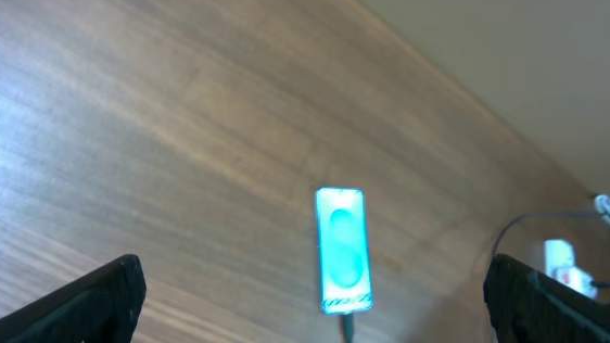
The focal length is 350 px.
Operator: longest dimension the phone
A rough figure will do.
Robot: 145 mm.
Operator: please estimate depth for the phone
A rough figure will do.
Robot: 438 mm.
